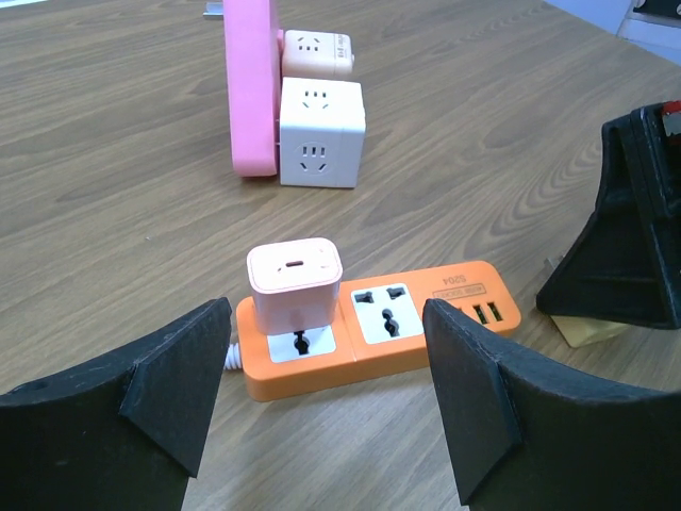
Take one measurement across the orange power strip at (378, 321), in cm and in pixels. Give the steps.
Actual size ≈ 5.5 cm
Edge pixels: (371, 278), (387, 374)
Apparent size = √((387 - 371)² + (374 - 278)²) = 97 px
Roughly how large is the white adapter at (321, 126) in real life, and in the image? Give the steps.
Actual size ≈ 7.7 cm
Edge pixels: (319, 186), (324, 80)
Apparent size = √((324 - 319)² + (186 - 80)²) = 106 px
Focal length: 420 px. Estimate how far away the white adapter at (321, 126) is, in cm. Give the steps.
Depth = focal length × actual size / apparent size = 420 × 7.7 / 106 = 30.5 cm
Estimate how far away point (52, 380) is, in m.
0.079
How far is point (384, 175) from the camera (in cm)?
34.3
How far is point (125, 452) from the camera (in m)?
0.078
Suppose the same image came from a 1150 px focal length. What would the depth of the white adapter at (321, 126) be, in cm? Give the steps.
Depth = focal length × actual size / apparent size = 1150 × 7.7 / 106 = 83.5 cm
